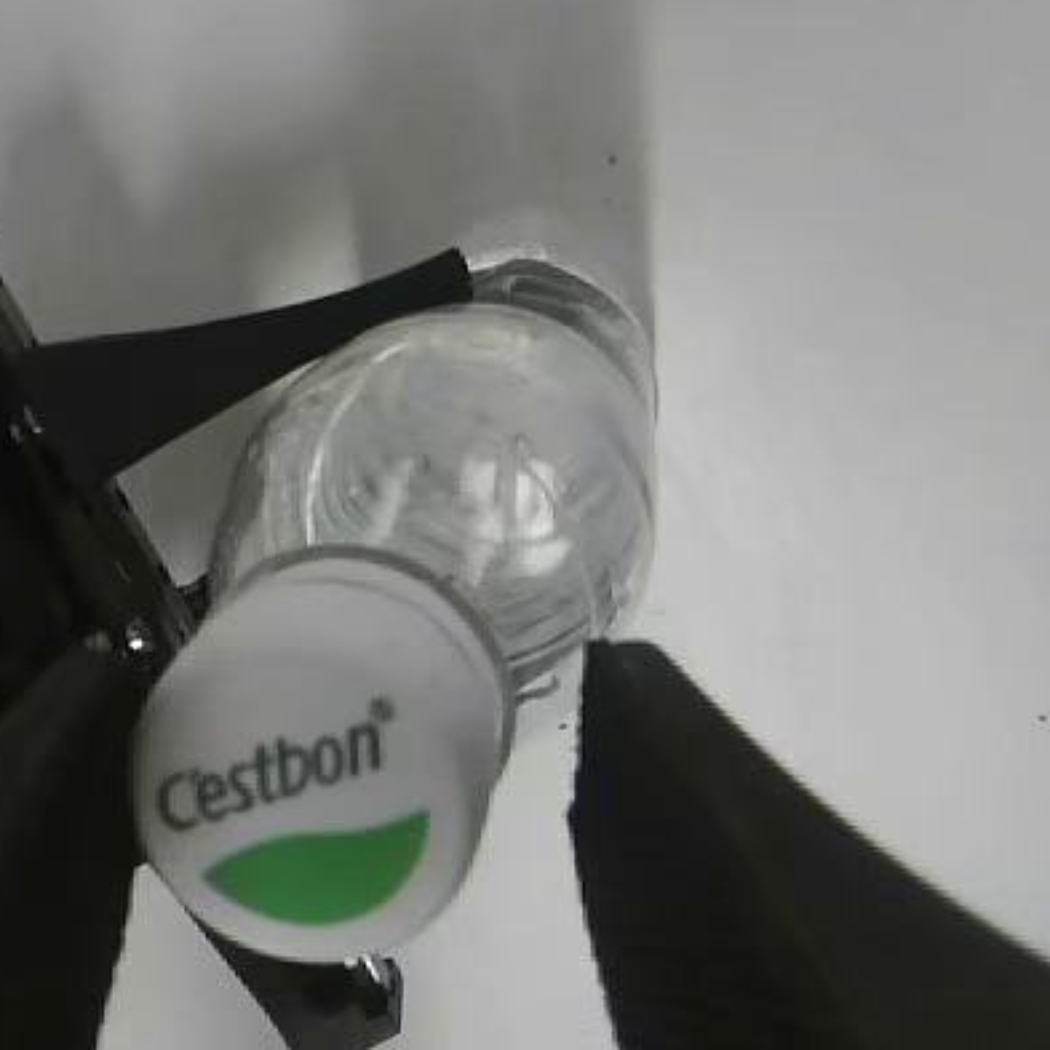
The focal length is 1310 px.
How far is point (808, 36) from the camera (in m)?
0.244
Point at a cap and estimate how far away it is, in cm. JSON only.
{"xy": [316, 794], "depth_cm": 11.7}
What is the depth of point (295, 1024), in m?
0.229
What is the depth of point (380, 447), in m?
0.168
